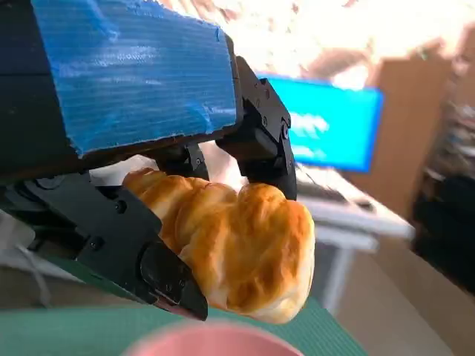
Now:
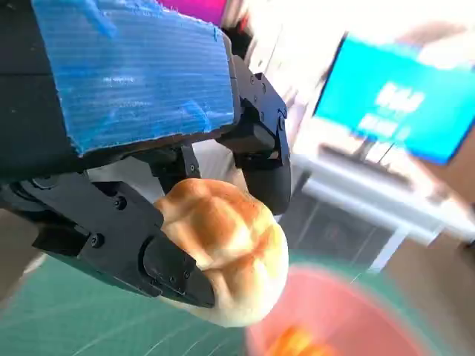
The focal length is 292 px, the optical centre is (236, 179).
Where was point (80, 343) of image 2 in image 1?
out of view
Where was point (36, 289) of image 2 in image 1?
out of view
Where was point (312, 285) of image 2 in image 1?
[217, 335]
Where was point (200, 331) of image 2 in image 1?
out of view
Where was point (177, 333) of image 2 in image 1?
out of view
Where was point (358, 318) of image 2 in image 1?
out of view
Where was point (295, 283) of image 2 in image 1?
[194, 339]
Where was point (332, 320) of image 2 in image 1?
out of view
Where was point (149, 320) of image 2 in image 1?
out of view
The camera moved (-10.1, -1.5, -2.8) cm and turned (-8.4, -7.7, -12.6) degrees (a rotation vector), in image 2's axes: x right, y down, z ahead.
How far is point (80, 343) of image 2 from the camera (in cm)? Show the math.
In image 1: out of view, so can't triangulate
Depth ~ 27.0 cm
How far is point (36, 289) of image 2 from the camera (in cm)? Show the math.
In image 1: out of view, so can't triangulate
Depth ~ 29.8 cm
